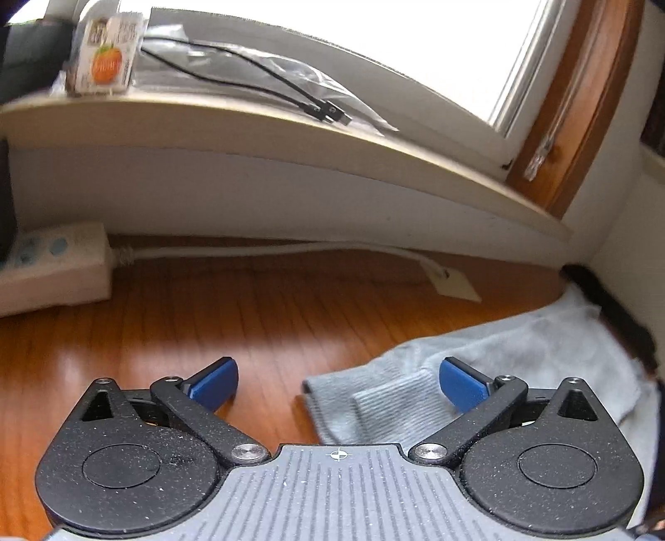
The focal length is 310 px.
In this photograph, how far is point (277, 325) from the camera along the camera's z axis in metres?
0.199

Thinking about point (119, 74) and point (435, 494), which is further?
point (119, 74)

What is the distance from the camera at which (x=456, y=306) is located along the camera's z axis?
0.306 meters

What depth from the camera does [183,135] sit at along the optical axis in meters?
0.152

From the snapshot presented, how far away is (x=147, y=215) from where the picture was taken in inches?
8.03

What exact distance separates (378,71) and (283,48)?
113 mm

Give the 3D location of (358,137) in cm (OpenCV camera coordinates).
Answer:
(1.5, -10.7, 20.6)

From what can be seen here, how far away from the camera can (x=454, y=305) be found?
304 millimetres

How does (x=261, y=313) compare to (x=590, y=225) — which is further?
(x=590, y=225)

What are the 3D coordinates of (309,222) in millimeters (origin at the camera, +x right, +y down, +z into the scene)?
(-26, -58, 283)

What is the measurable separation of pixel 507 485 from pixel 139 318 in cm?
19.1

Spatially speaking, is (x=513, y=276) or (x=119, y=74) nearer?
(x=119, y=74)

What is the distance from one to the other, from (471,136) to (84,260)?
1.627 ft

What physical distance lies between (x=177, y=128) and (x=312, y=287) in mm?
154

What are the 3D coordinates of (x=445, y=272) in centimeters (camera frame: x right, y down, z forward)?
(12.7, -1.5, 35.3)

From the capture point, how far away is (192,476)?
1.91 inches

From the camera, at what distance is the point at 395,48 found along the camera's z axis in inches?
11.78

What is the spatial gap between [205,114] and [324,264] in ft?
0.538

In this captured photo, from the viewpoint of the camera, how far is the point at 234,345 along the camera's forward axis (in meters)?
0.173

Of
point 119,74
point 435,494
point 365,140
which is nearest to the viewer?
point 435,494

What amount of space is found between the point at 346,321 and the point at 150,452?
0.182 meters

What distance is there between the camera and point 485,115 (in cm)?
43.0

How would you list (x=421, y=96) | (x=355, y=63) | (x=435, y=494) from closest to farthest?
(x=435, y=494) → (x=355, y=63) → (x=421, y=96)
